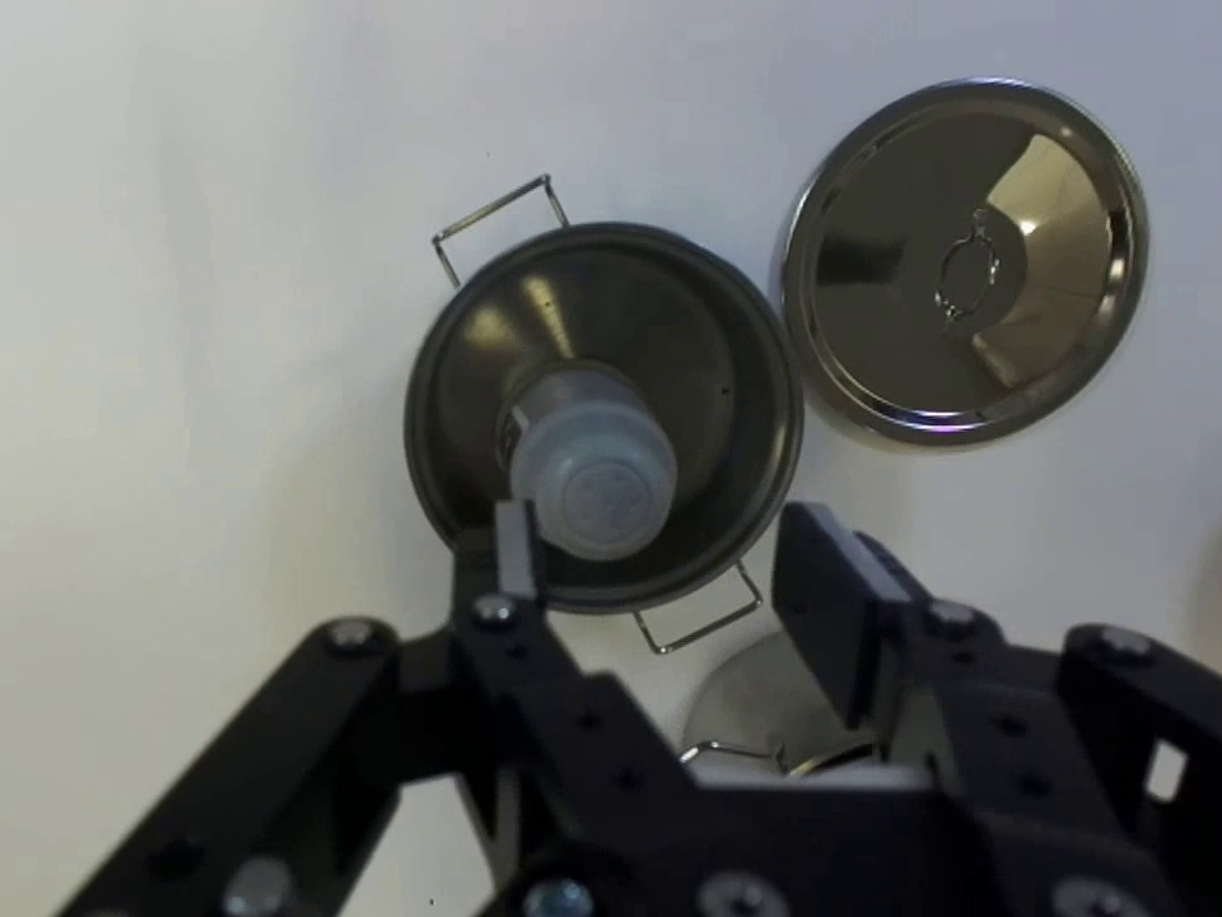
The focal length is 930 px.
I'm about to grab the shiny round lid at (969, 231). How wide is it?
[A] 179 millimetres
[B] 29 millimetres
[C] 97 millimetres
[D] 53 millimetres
C

